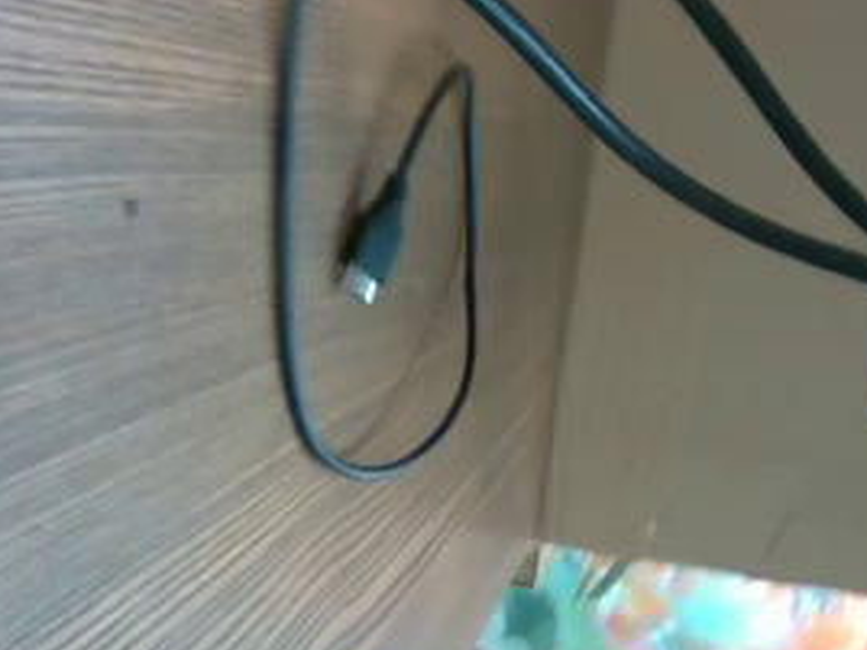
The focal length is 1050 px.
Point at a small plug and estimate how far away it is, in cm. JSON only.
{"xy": [376, 231], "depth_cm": 40.6}
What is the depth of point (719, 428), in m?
0.97
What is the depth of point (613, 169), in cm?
91.8
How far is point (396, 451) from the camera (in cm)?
51.7
